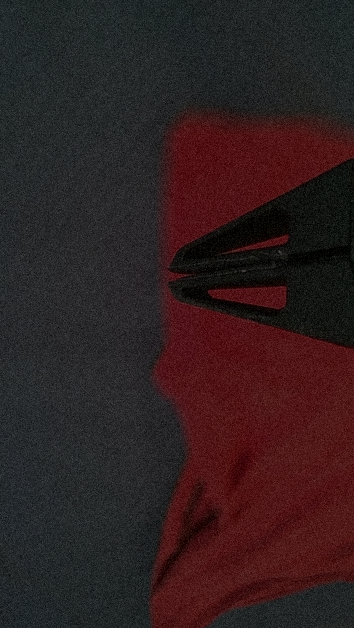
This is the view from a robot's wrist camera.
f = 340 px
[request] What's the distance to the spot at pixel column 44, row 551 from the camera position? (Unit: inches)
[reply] 8.6 inches
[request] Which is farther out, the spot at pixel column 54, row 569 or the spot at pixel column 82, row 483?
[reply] The spot at pixel column 54, row 569
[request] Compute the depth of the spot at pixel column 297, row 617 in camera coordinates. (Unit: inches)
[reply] 14.4 inches
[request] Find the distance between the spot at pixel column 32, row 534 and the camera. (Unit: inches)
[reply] 8.3 inches
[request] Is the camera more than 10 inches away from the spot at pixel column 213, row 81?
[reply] No
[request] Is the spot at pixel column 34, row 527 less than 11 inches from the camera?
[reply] Yes
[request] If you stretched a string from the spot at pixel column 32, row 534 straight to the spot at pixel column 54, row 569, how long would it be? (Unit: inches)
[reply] 1.6 inches
